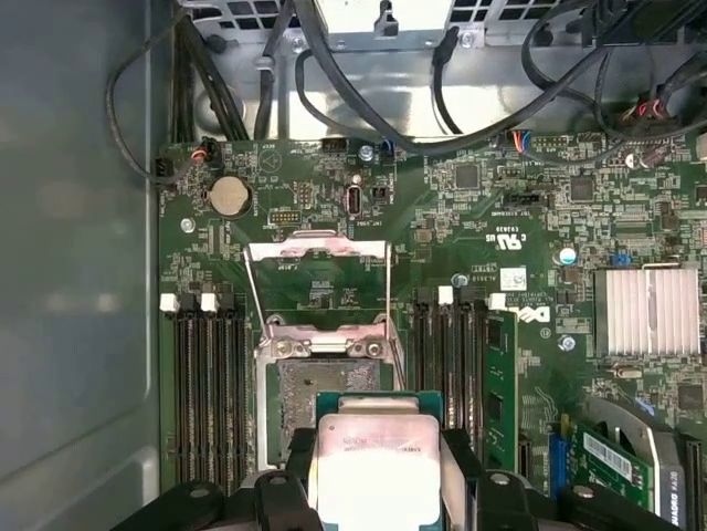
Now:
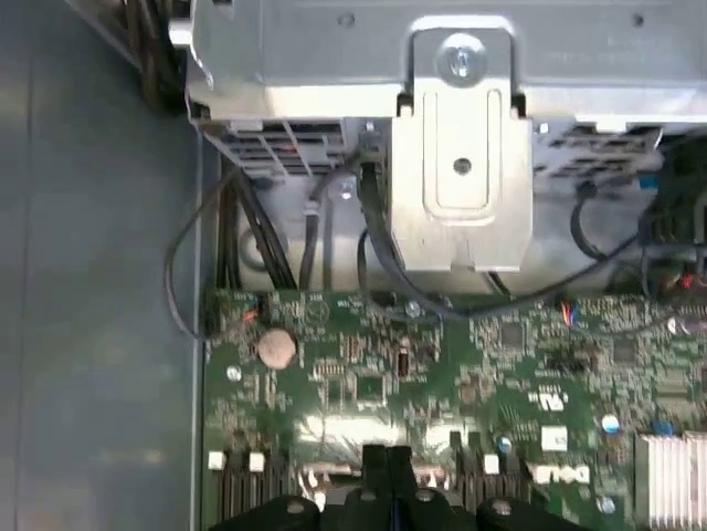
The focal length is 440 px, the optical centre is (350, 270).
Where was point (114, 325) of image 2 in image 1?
[43, 109]
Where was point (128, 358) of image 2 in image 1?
[64, 156]
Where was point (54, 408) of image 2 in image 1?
out of view
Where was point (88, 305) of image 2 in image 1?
[6, 62]
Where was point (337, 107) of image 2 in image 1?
out of view
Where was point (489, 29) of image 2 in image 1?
out of view
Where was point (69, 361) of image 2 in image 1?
out of view
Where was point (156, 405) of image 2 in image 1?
[101, 228]
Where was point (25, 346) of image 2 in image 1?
out of view
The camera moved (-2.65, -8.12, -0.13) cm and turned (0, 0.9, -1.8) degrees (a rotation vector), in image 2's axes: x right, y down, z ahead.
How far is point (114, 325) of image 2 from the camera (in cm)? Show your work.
Match in image 1: (43, 109)
Lens distortion: small
With the camera's turn undone = (43, 109) rotated by (0, -0.9, 1.8) degrees = (38, 97)
Shift in y = 97 − 325 = -228 px
Pixels from centre = 97 − 270 = -173 px
Depth = (focal length × move down − pixels from centre × move ahead) / shift = (440 × (-8.12) − (-173) × (-0.13)) / (-228) = (-3572.8 − 22.49) / (-228) = -3595.29 / (-228) = 15.8 cm
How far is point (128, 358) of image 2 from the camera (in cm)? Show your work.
Match in image 1: (64, 156)
Lens distortion: small
With the camera's turn undone = (64, 156) rotated by (0, -0.9, 1.8) degrees = (58, 146)
Shift in y = 146 − 358 = -212 px
Pixels from centre = 146 − 270 = -124 px
Depth = (focal length × move down − pixels from centre × move ahead) / shift = (440 × (-8.12) − (-124) × (-0.13)) / (-212) = (-3572.8 − 16.12) / (-212) = -3588.92 / (-212) = 16.9 cm
